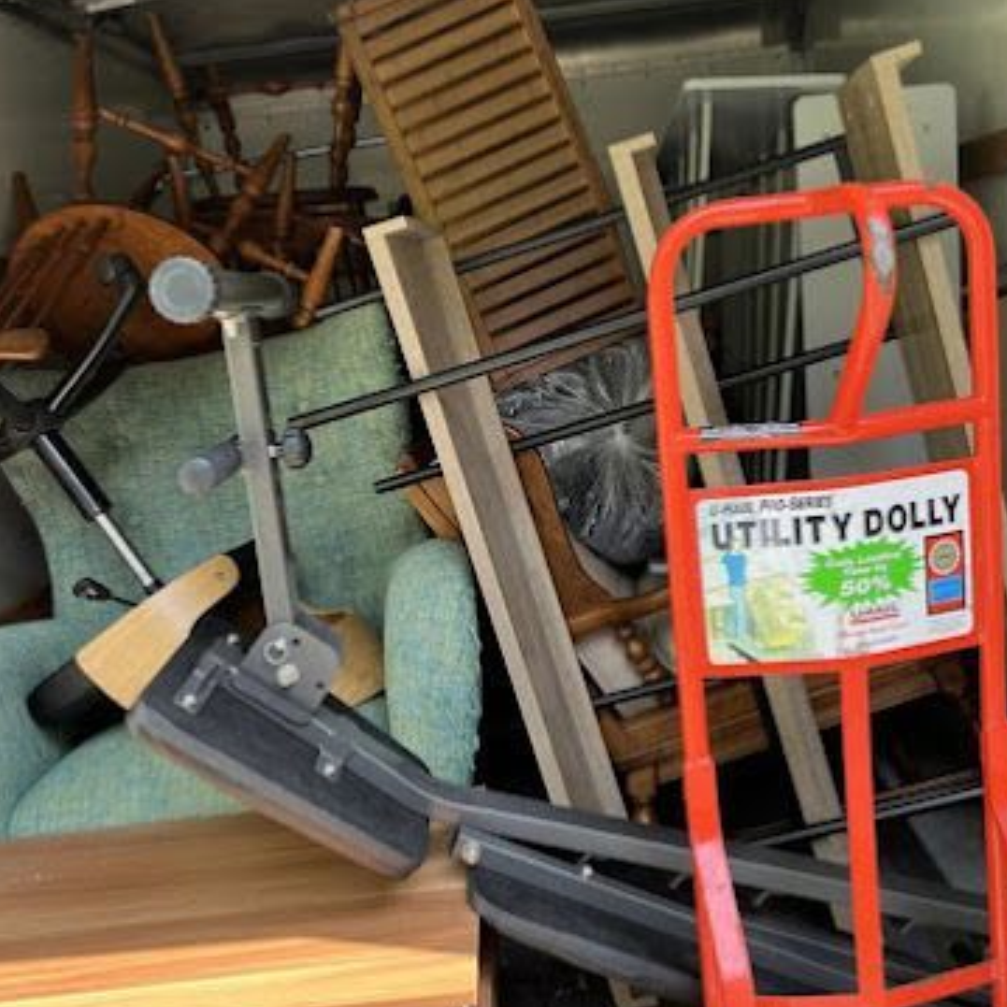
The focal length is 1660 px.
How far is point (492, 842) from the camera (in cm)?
224.7
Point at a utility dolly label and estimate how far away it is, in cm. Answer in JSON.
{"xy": [837, 570], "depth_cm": 200.6}
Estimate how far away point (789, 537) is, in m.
2.002
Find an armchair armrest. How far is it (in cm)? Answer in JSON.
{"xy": [433, 657], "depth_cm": 240.0}
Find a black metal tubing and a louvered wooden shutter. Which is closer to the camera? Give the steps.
Black metal tubing: at (601, 332), depth ≈ 251.1 cm
Louvered wooden shutter: at (489, 141), depth ≈ 282.7 cm
Compare the depths: 251.1 < 282.7
Answer: black metal tubing
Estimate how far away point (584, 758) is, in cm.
258.9
